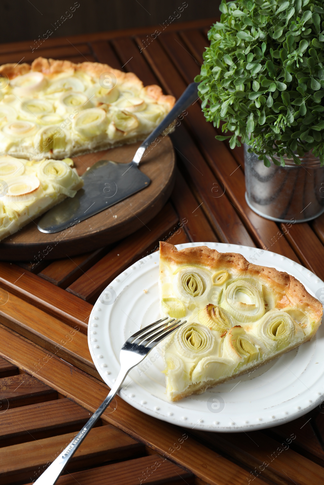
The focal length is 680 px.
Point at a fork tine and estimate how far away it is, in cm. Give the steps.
Position in the image: (151, 331)
Edge pixels: (132, 343), (174, 318)
Apparent size = √((174 − 132)² + (343 − 318)²) = 49 px
Actual size ≈ 3.5 cm
Depth = focal length × actual size / apparent size = 680 × 3.5 / 49 = 48.6 cm
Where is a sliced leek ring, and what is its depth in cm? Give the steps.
Position in the image: (278, 331)
Edge pixels: (254, 327), (304, 334)
Apparent size = √((304 − 254)² + (334 − 327)²) = 50 px
Actual size ≈ 3.6 cm
Depth = focal length × actual size / apparent size = 680 × 3.6 / 50 = 49.0 cm
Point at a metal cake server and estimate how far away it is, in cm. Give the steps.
Position in the image: (110, 178)
Edge pixels: (47, 232), (197, 95)
Apparent size = √((197 − 47)² + (232 − 95)²) = 203 px
Actual size ≈ 18.6 cm
Depth = focal length × actual size / apparent size = 680 × 18.6 / 203 = 62.3 cm
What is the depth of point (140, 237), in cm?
60.5
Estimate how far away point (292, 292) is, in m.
0.513
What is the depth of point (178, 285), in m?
0.515
